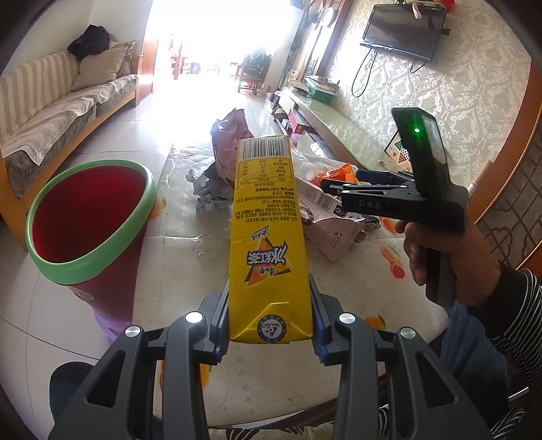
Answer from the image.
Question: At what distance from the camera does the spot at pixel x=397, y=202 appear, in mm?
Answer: 143 mm.

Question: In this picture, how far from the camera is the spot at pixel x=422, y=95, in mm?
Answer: 761 mm from the camera.

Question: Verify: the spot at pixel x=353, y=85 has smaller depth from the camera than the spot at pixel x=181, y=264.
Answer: nope

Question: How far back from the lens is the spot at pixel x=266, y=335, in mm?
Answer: Depth: 77 mm.

